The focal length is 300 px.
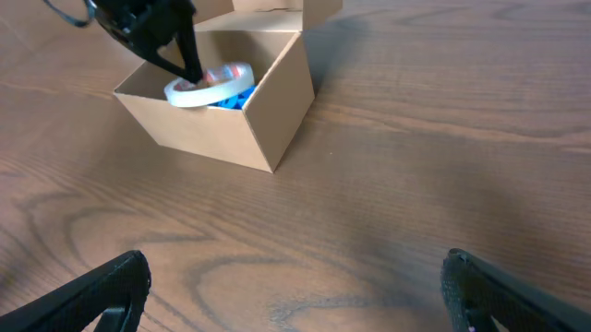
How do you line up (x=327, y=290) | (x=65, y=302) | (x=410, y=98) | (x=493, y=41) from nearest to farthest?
(x=65, y=302) < (x=327, y=290) < (x=410, y=98) < (x=493, y=41)

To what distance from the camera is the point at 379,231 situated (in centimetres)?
27.7

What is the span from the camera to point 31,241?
1.204ft

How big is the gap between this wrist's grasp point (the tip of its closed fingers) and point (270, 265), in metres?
0.20

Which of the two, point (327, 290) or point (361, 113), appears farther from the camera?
point (361, 113)

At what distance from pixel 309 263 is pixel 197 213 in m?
0.14

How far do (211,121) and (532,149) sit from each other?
1.059ft

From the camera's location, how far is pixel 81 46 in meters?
0.74

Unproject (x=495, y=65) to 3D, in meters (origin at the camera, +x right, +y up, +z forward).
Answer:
(0.258, 0.126, 0.377)

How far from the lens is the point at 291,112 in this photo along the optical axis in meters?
0.36

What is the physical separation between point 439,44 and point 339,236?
0.33 meters

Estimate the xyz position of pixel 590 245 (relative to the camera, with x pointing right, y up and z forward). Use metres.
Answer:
(0.232, -0.063, 0.232)

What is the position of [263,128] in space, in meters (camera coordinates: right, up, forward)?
(-0.030, 0.037, 0.311)

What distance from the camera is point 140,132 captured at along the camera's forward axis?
0.46 metres

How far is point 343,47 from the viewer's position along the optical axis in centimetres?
47.7

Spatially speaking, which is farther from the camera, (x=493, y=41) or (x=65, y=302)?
(x=493, y=41)

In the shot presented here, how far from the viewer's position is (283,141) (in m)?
0.35

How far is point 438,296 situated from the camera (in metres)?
0.23

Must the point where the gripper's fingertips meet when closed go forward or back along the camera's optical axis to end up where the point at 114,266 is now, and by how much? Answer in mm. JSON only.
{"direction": "back", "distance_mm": 17}

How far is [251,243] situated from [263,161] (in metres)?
0.09

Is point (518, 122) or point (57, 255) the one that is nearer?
point (518, 122)

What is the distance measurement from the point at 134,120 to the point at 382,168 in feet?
1.29

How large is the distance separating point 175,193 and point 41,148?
311mm

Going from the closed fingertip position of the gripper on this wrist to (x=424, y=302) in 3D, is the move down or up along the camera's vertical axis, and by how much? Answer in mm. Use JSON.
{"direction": "down", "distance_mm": 73}

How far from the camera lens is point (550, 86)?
0.34 m

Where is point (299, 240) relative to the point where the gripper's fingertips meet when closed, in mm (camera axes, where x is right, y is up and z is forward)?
(7, -38, 195)

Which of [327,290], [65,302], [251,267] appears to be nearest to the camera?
[65,302]
